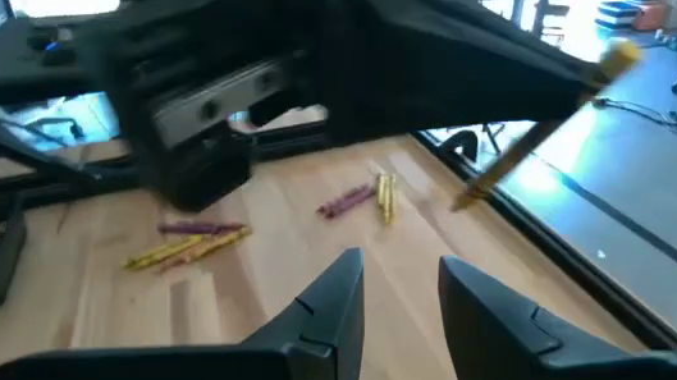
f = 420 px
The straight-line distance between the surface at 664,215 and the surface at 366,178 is 76.3in.
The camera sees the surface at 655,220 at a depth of 71.2in.
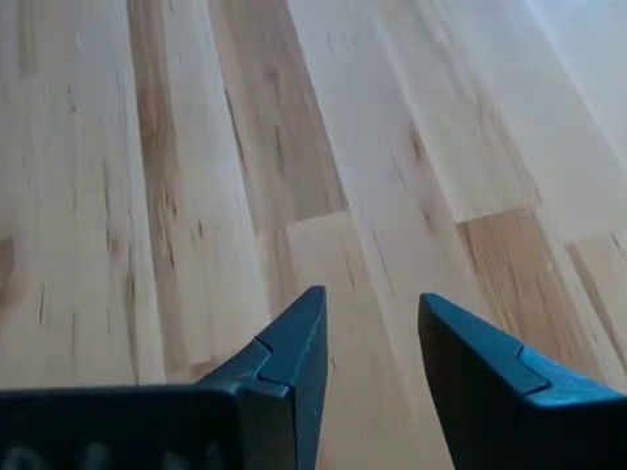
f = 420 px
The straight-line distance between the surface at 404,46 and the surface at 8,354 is 9.1in.
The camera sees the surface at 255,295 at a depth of 7.0in.
